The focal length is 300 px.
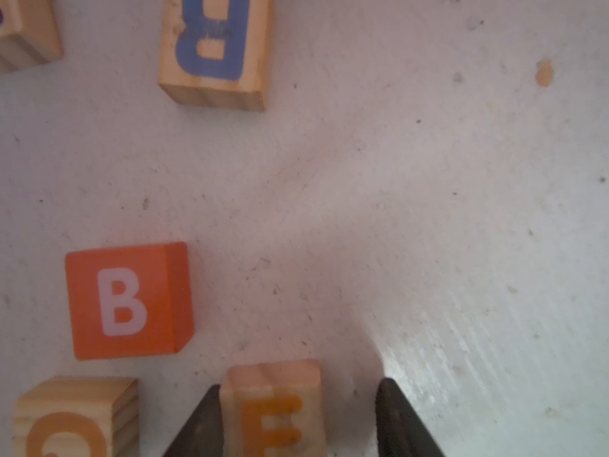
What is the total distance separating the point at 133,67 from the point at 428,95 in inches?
3.70

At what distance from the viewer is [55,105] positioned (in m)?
0.093

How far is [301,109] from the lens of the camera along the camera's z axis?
0.096 metres

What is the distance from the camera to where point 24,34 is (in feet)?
0.262

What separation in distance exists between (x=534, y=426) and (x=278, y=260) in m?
0.097

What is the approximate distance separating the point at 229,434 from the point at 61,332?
66 mm

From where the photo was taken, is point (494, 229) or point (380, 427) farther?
point (494, 229)

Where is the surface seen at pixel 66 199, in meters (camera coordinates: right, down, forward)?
(-0.079, -0.009, 0.094)

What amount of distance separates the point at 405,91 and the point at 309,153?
3.5 cm

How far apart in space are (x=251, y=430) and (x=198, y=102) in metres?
0.093

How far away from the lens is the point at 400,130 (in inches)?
3.81

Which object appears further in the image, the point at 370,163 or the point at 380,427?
the point at 370,163

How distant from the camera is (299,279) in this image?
3.82 inches

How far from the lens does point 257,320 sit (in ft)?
0.318

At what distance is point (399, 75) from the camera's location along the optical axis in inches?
3.79

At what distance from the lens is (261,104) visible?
0.090 metres

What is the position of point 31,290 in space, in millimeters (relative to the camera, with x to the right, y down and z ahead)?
(-92, 20, 94)

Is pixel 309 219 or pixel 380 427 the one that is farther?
pixel 309 219

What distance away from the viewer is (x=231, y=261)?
0.315 ft

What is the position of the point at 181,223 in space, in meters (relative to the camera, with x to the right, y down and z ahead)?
(-0.040, -0.002, 0.095)
